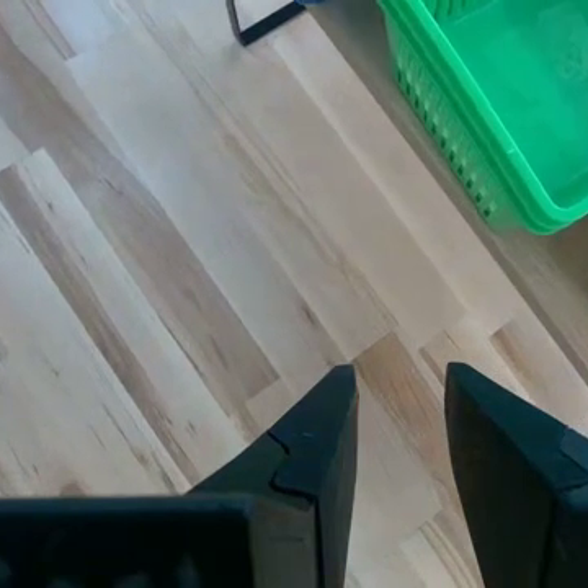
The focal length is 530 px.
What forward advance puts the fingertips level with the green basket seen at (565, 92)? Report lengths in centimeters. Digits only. 17.0
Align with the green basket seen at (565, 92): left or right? right
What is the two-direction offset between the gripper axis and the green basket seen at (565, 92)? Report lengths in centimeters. 8.8 to the right, 5.9 up
